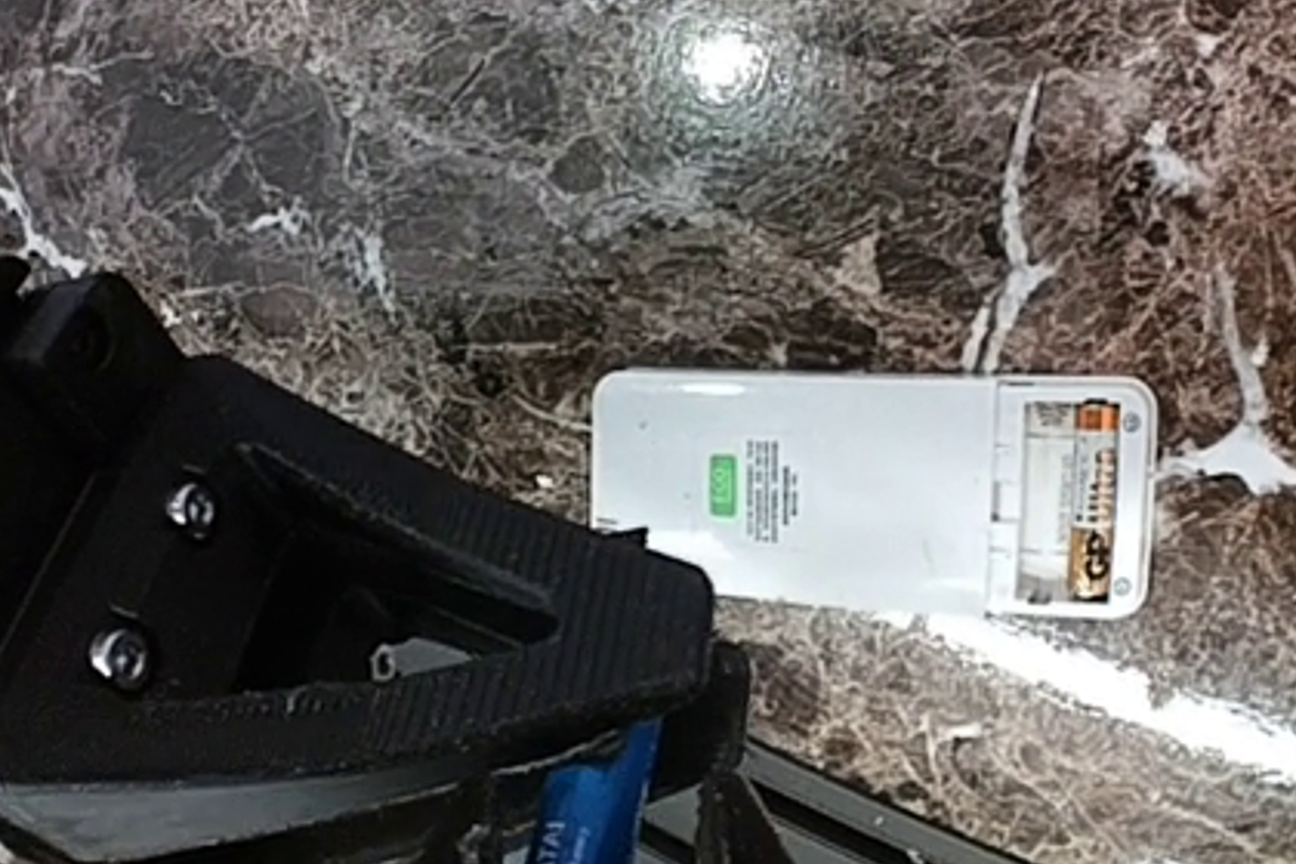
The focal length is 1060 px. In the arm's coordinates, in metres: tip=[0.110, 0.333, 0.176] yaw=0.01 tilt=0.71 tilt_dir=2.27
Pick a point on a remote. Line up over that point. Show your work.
Remote: at (825, 489)
Where the gripper would land: (602, 816)
Error right in the image ≈ -0.024 m, ignoring height (the point only appears right of the landing spot because of the viewpoint)
Error up in the image ≈ 0.015 m
Image right, in the arm's axes = (cos(yaw), sin(yaw)) = (cos(0.01), sin(0.01)) = (1.000, 0.010)
Image up, in the arm's axes = (-sin(yaw), cos(yaw)) = (-0.010, 1.000)
Move = error right × image right + error up × image up = -0.024 × (1.000, 0.010) + 0.015 × (-0.010, 1.000) = (-0.024, 0.015) m
New position = tip + move = (0.110, 0.333) + (-0.024, 0.015) = (0.086, 0.348) m
Distance to move = √((-0.024)² + 0.015²) = 0.028 m
Already lined up (within 0.02 m)? 0.028 ≥ 0.02, so no
